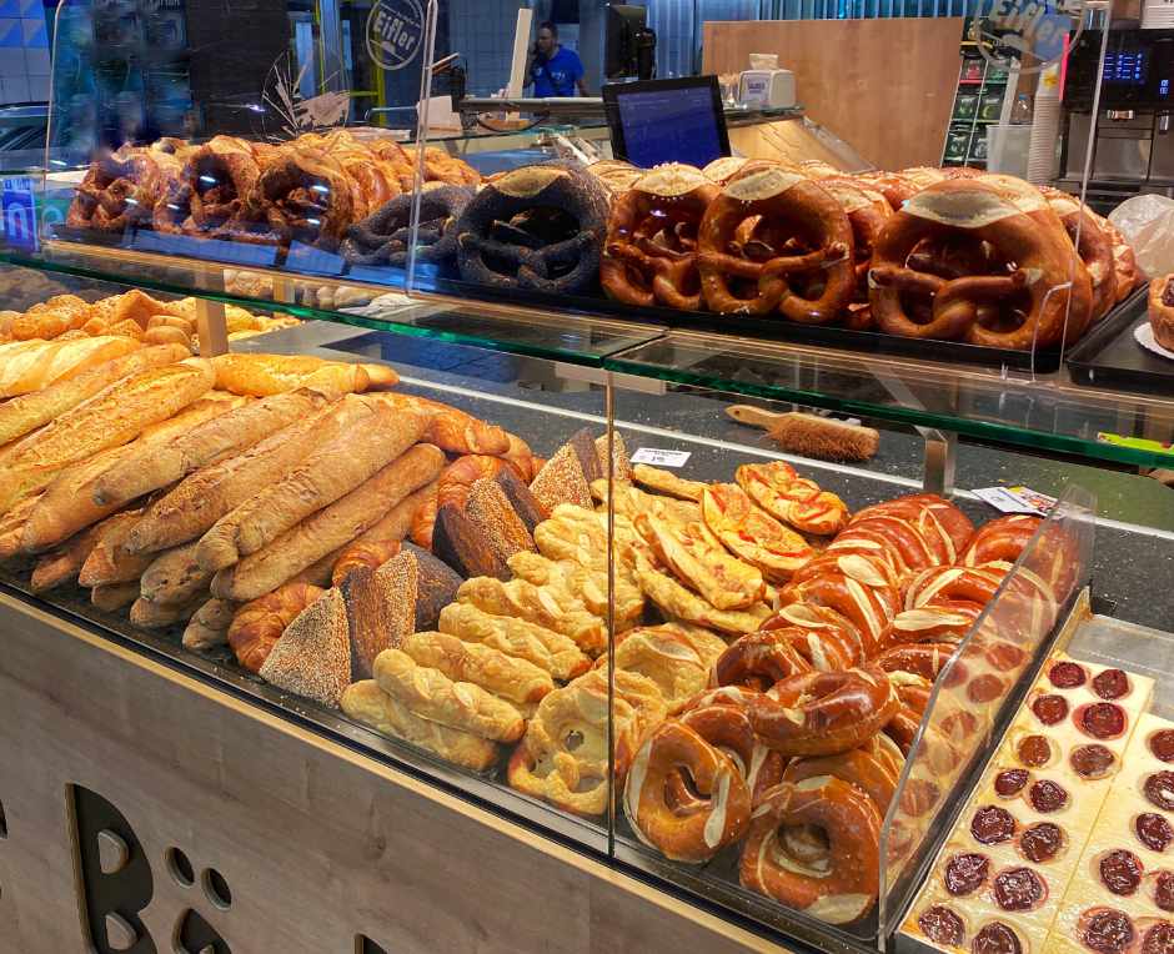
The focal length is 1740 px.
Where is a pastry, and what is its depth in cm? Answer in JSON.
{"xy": [314, 653], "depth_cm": 197.4}
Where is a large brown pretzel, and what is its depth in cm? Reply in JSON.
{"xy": [967, 295], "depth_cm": 155.1}
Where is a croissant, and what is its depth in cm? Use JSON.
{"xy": [267, 622], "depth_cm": 201.4}
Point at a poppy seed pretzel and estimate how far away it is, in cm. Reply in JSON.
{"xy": [535, 230], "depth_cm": 182.8}
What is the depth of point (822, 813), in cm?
157.9
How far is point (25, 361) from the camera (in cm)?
250.3
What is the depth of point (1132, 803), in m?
1.665
